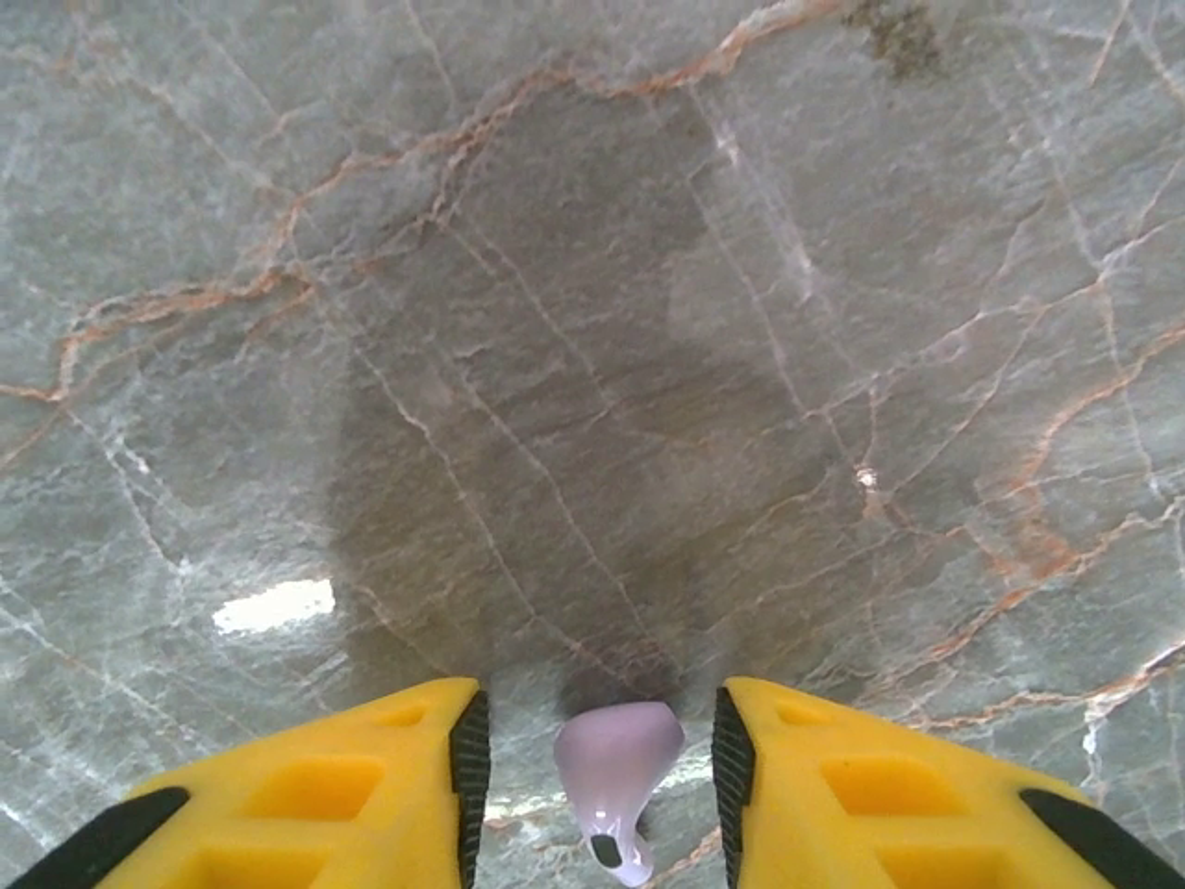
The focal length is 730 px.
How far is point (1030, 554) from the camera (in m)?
0.09
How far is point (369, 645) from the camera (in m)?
0.09
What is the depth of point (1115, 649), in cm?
9.6
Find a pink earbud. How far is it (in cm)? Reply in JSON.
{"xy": [615, 751], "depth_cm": 8.7}
